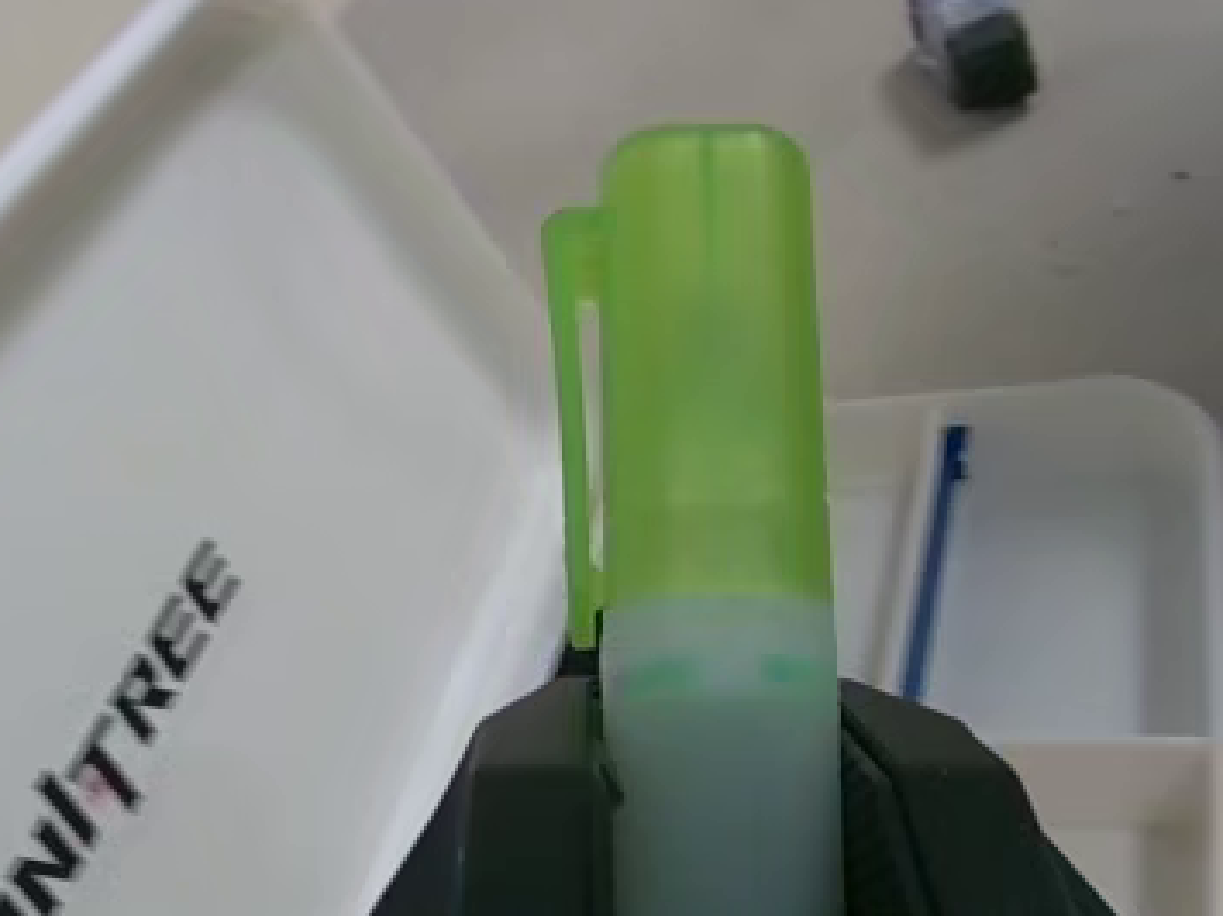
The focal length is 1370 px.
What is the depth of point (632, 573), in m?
0.09
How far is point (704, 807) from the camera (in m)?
0.08
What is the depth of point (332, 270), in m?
0.19
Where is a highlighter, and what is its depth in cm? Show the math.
Position in the image: (711, 700)
Endpoints: (617, 791), (837, 787)
Span in the image = sqrt((837 - 617)^2 + (791 - 787)^2) = 220 px
Physical span: about 1.4 cm
Depth = focal length * physical span / span in the image = 1370 * 1.4 / 220 = 8.7 cm
